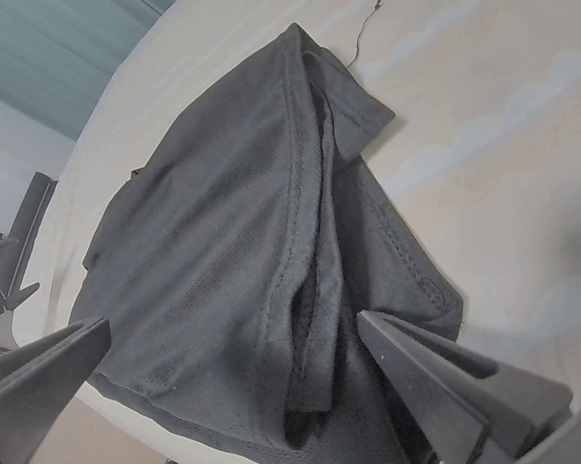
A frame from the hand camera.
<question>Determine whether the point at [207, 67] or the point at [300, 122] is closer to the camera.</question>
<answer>The point at [300, 122]</answer>
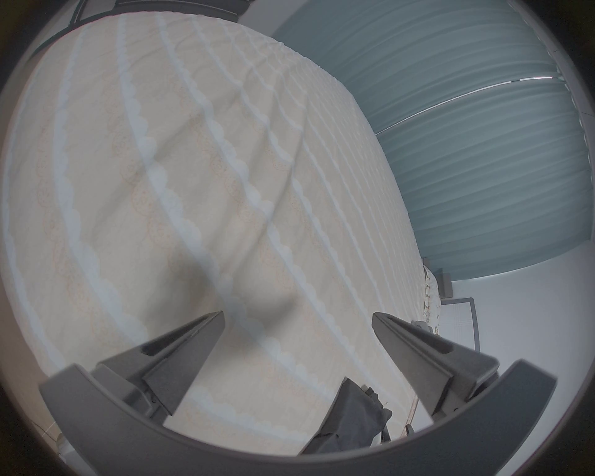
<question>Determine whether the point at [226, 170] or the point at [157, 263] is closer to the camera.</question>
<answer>The point at [157, 263]</answer>
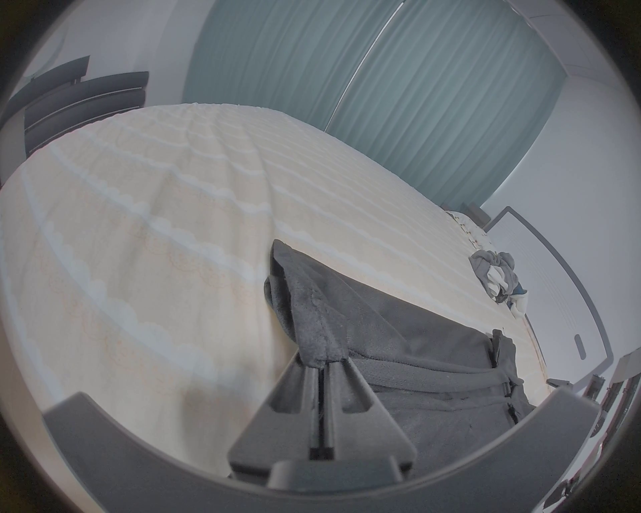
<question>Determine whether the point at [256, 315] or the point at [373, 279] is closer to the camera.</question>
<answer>The point at [256, 315]</answer>
